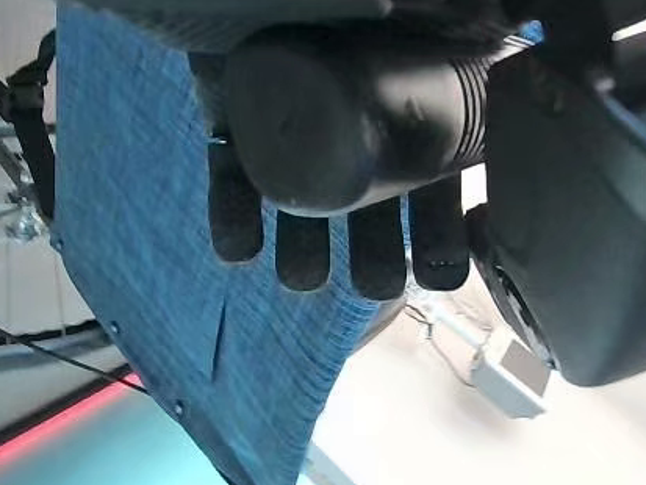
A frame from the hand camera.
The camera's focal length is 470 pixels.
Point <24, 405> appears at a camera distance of 54 inches.
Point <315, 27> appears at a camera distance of 3 inches.
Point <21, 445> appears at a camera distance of 56 inches.
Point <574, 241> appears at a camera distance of 3 inches.
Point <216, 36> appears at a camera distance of 3 inches.
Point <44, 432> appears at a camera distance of 58 inches.
